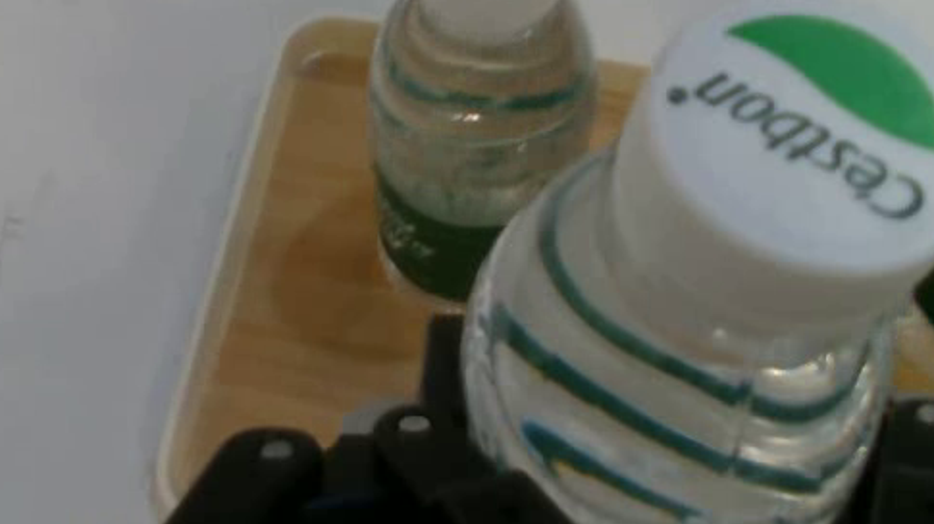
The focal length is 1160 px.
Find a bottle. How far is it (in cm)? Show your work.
Location: (484, 72)
Edges: (370, 95), (594, 95)
Size in the image = 594 - 370 = 224 px
True size ~ 5.4 cm
Distance = focal length * true size / size in the image = 1160 * 5.4 / 224 = 28.0 cm
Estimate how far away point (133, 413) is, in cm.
38.7
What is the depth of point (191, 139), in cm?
43.0
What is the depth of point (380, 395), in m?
0.39
